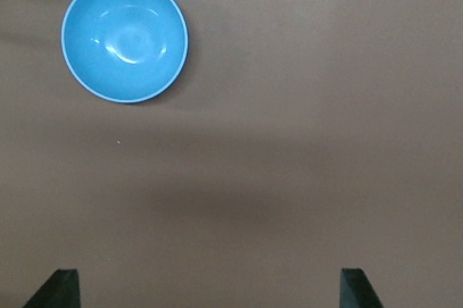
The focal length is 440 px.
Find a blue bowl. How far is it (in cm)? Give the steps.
Pixel: (123, 30)
Edge pixels: (61, 39), (187, 39)
Apparent size = 187 - 61 = 126 px
Physical size: about 13.3 cm
Depth = focal length * physical size / apparent size = 440 * 13.3 / 126 = 46.4 cm
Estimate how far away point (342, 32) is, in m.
0.523
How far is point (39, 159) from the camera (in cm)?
53.5
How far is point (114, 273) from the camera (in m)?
0.558
